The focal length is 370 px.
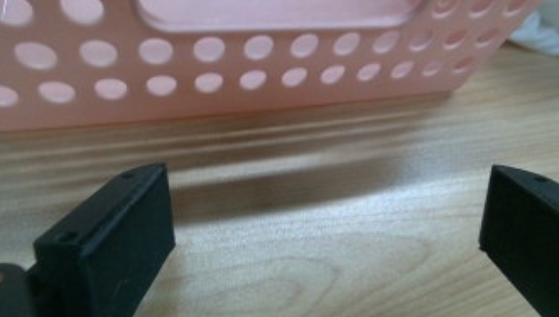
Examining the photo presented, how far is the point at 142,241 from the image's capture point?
0.08 m

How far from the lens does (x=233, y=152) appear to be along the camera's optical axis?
0.14 meters

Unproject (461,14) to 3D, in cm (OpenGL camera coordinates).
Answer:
(6.1, 4.9, -12.0)

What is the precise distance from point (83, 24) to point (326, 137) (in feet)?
0.30

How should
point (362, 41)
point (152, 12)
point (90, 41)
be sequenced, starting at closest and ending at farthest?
1. point (90, 41)
2. point (362, 41)
3. point (152, 12)

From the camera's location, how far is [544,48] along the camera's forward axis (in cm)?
19.9

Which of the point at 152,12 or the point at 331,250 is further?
the point at 152,12

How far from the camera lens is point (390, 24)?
4.60 inches

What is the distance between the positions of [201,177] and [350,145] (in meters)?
0.06

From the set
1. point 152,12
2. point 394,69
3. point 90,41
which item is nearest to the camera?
point 90,41

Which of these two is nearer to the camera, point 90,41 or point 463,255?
point 90,41

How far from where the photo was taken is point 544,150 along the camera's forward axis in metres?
0.16

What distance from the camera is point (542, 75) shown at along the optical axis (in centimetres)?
19.3

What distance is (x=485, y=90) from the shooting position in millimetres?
179

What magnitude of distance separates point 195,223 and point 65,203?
1.63 inches

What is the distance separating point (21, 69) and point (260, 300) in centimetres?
9.4

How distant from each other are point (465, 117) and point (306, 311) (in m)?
0.12

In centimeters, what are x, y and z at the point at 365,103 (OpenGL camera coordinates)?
(3.8, 2.4, -16.1)

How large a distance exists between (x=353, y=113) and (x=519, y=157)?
78mm

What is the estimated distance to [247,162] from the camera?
0.14 metres

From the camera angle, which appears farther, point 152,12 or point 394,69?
point 152,12

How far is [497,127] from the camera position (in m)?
0.17

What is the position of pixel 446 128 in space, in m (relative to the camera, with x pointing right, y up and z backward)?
(0.075, 0.013, -0.161)
